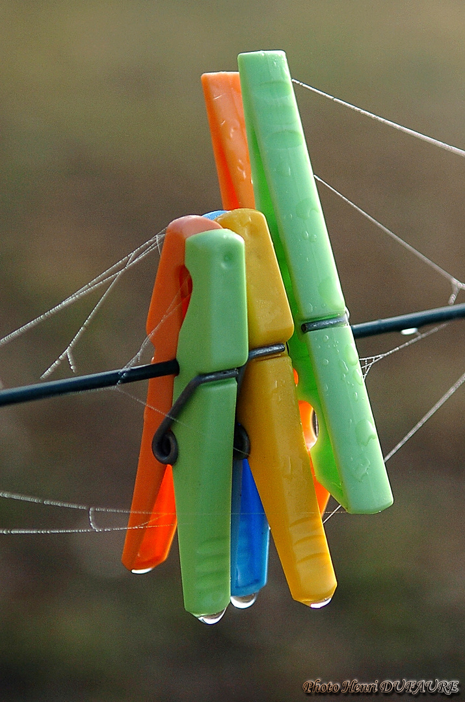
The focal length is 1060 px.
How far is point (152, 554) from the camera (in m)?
0.174
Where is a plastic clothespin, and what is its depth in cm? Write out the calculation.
Position in the image: (312, 290)
Opposite edges: (259, 51), (365, 511)
Span in the image = sqrt((365 - 259)**2 + (511 - 51)**2) = 472 px
True span ~ 7.1 cm
Distance = focal length * true span / span in the image = 1060 * 7.1 / 472 = 15.9 cm
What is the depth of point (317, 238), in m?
0.160
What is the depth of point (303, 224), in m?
0.159
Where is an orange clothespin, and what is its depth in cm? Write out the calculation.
Position in the image: (240, 187)
Opposite edges: (212, 75), (324, 507)
Span in the image = sqrt((324 - 212)**2 + (507 - 75)**2) = 446 px
True span ~ 7.2 cm
Distance = focal length * true span / span in the image = 1060 * 7.2 / 446 = 17.1 cm
